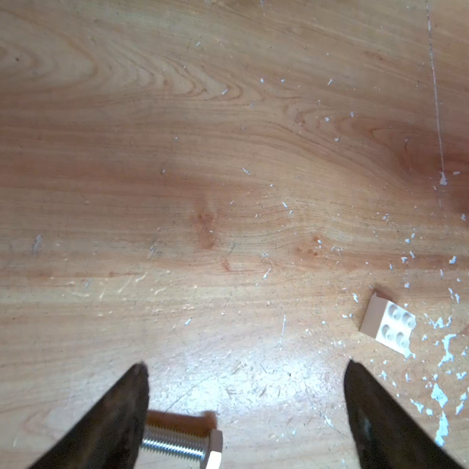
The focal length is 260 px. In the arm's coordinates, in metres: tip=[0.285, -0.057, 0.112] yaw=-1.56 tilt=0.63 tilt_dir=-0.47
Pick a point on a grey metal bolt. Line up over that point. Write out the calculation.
Grey metal bolt: at (162, 440)
Going straight down, the gripper lands at: (200, 313)
Gap right in the picture ≈ -0.025 m
Gap up in the picture ≈ -0.072 m
Picture right, in the arm's axes = (cos(yaw), sin(yaw)) = (cos(-1.56), sin(-1.56)) = (0.011, -1.000)
Picture up, in the arm's axes = (-sin(yaw), cos(yaw)) = (1.000, 0.011)
Move = gap right * picture right + gap up * picture up = -0.025 * (0.011, -1.000) + (-0.072) * (1.000, 0.011) = (-0.072, 0.024) m
Target = tip + move = (0.285, -0.057) + (-0.072, 0.024) = (0.213, -0.033) m
Length of the move = sqrt((-0.072)^2 + 0.024^2) = 0.076 m
Lined up before moving (within 0.02 m)? 0.076 >= 0.02, so no
